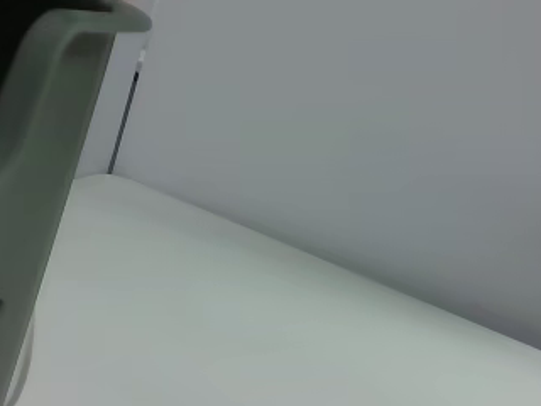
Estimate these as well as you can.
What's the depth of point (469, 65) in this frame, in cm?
Around 77.7 centimetres.
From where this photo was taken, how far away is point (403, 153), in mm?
Around 799 millimetres.
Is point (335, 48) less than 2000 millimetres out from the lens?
Yes.
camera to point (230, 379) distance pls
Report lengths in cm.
About 53.9 centimetres from the camera.
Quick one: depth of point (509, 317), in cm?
I'd say 80.1 centimetres.
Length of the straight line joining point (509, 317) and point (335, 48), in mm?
About 246 millimetres, straight-line.
